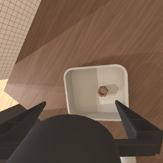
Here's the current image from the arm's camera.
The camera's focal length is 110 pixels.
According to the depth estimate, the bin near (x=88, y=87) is 0.47 m from the camera.
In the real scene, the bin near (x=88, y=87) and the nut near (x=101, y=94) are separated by 0.06 m, point to point.
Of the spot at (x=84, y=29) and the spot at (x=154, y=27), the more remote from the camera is the spot at (x=84, y=29).
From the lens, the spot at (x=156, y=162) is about 0.43 m away.
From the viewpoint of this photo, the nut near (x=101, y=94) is 0.45 m away.
